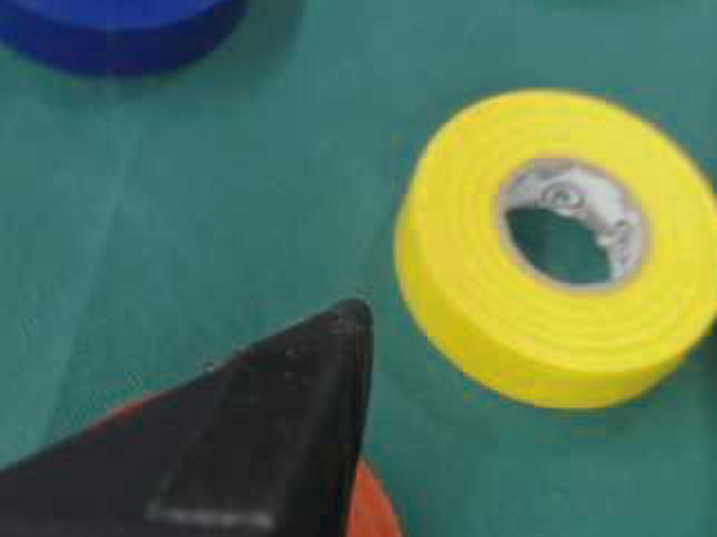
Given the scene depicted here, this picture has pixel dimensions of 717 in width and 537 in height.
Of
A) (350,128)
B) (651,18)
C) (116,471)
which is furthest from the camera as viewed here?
(651,18)

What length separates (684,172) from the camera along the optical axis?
0.34 m

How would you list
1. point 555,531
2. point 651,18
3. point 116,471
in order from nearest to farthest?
point 116,471 < point 555,531 < point 651,18

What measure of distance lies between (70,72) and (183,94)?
2.7 cm

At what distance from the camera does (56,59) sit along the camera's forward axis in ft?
1.11

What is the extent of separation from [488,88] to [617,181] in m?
0.05

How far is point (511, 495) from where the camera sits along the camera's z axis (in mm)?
309

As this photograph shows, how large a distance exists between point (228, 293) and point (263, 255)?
0.01 meters

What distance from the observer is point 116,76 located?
343 millimetres

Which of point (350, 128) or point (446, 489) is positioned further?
point (350, 128)

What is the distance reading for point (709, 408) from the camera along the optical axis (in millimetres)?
329

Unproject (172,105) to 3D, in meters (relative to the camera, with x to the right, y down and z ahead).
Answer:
(-0.044, -0.039, 0.344)

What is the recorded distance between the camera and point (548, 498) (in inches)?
12.21

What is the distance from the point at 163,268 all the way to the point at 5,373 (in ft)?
0.14

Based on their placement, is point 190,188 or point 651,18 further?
point 651,18

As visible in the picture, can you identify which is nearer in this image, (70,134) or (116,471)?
(116,471)

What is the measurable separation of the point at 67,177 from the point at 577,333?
119 millimetres

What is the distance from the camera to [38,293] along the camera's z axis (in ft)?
1.02

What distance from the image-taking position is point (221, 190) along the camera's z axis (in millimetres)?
334

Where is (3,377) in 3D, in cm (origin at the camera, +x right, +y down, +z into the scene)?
(-7.4, 2.3, 30.0)

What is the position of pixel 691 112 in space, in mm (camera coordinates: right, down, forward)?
(86, -40, 374)

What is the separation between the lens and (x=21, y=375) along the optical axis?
301 mm

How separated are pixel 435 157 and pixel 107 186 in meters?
0.07
